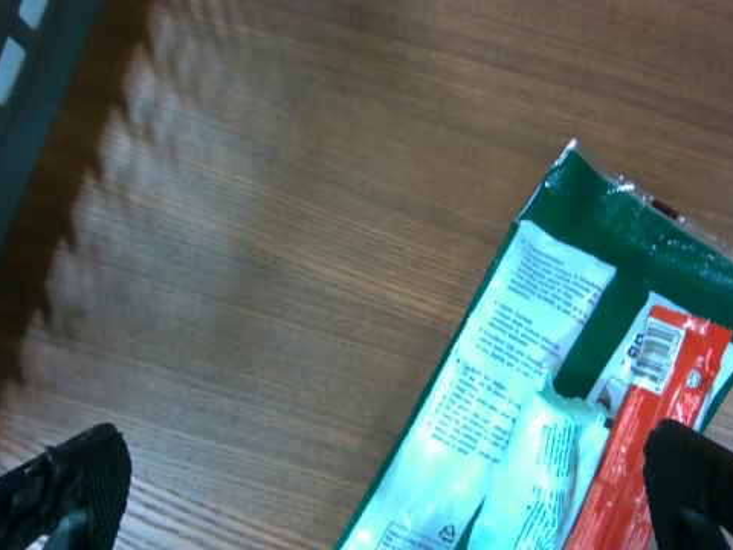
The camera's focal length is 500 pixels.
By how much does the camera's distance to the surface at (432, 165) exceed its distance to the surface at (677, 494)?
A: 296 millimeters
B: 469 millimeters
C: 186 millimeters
C
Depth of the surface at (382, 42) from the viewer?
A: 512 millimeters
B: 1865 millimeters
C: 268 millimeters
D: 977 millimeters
C
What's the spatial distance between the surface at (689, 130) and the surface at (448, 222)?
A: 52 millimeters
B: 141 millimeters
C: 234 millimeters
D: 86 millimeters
B
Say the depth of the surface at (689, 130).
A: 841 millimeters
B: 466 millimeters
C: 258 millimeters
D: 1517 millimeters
C
